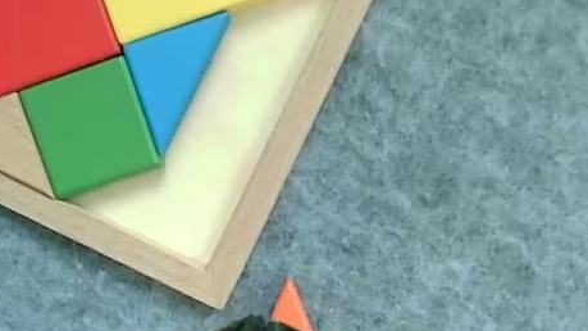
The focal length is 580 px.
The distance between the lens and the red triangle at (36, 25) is 0.178 m.
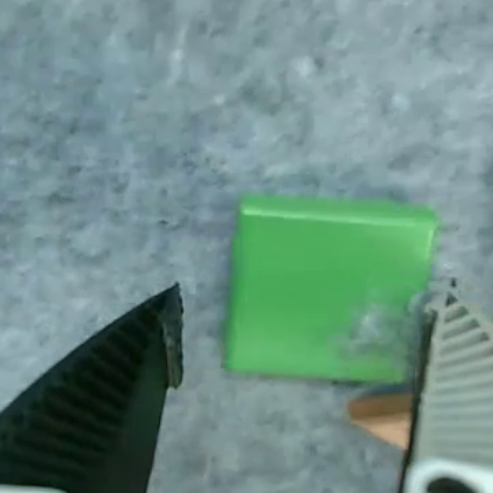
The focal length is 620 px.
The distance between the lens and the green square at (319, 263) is 0.113 m.
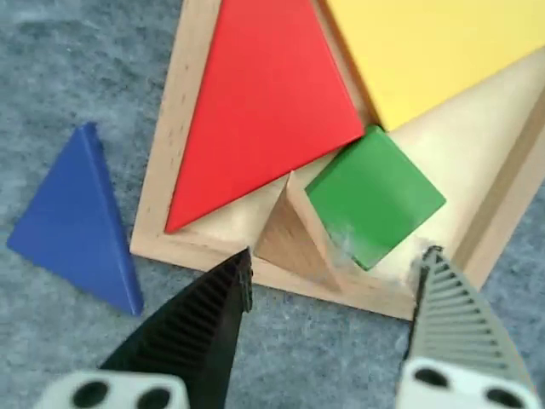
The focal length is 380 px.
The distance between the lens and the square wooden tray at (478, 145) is 0.127 m.
